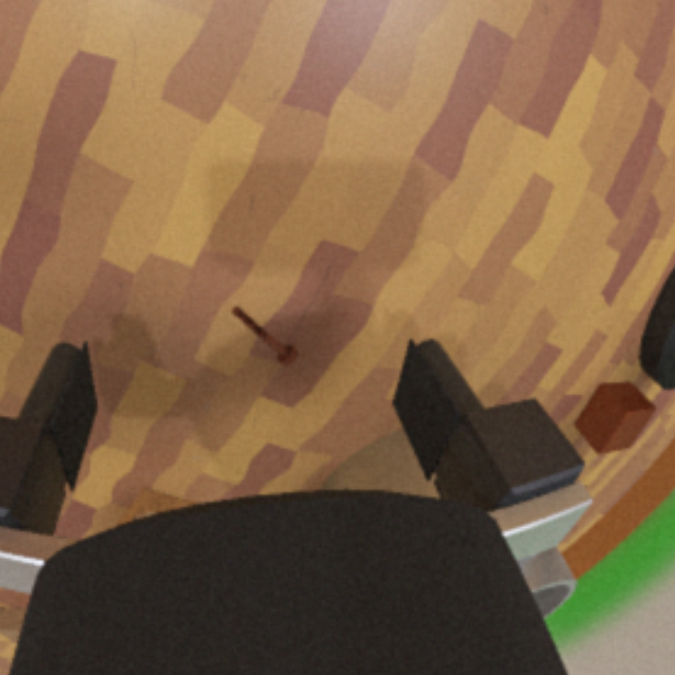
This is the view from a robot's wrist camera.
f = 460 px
The block at x=615, y=417 is how far from the bolt at x=266, y=337 in centimetres?
19.0 centimeters
What's the z-distance of the block at x=615, y=417 from the camera in centimetres?
21.6 centimeters
Camera-to-bolt at x=266, y=337 range in centimetres?
15.0 centimeters
What's the depth of the surface at x=559, y=52 in this frame in centimetres?
12.6 centimeters
Along the viewing direction, how far away is the surface at x=625, y=244 in centimetres?
18.2 centimeters
Who's farther from the camera here, the surface at x=37, y=169 or the surface at x=473, y=86?
the surface at x=473, y=86
Report the depth value at the surface at x=281, y=57. (Unit: centimetres)
10.7 centimeters
Distance of the surface at x=646, y=232 from the lens in centimetres?
18.3 centimeters
